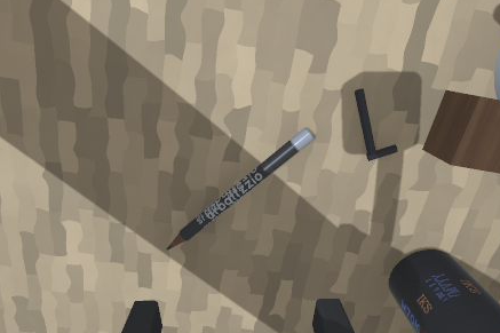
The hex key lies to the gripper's right.
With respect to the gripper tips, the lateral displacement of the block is 13.7 cm right.
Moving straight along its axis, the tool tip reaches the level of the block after 8.8 cm.
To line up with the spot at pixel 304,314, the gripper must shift right.
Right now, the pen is 10.6 cm from the gripper tips.
